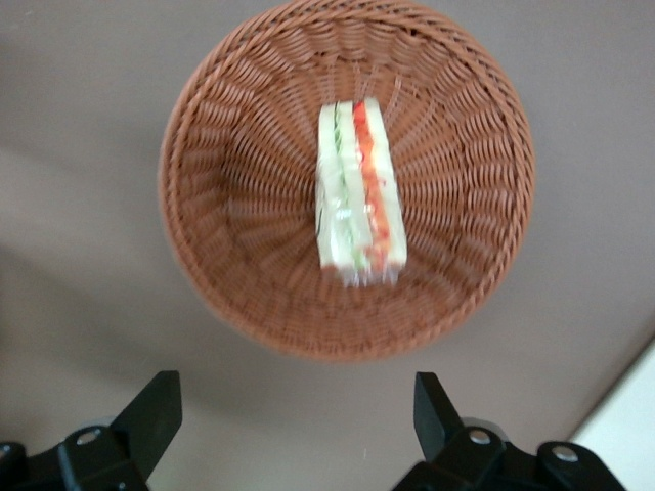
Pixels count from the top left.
What's the left-right separation from the fingertips to the basket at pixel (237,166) (cm)? Answer in a sentence. Answer: Taken left-right from the claw, the basket is located 6.8 cm to the left.
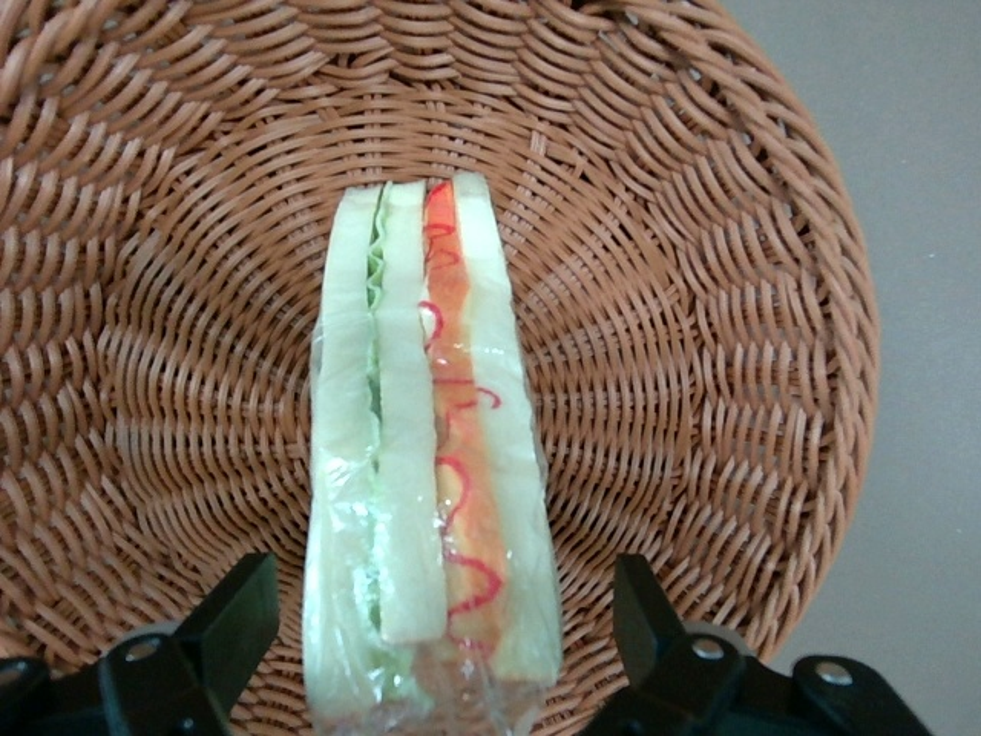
What's the left-right separation from the fingertips to the basket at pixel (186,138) (cm)? Answer in a sentence. Answer: Taken left-right from the claw, the basket is located 8.7 cm to the left.
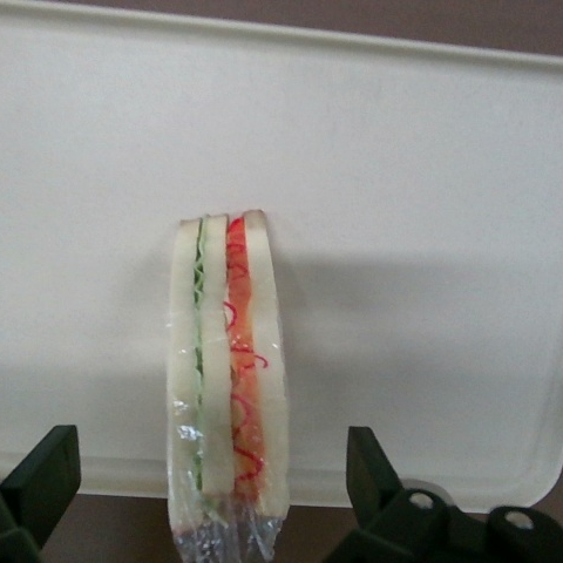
What's the left-right separation from the fingertips to the tray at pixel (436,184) (cm)? Answer in a sentence. Answer: Taken left-right from the claw, the tray is located 11.4 cm to the right.
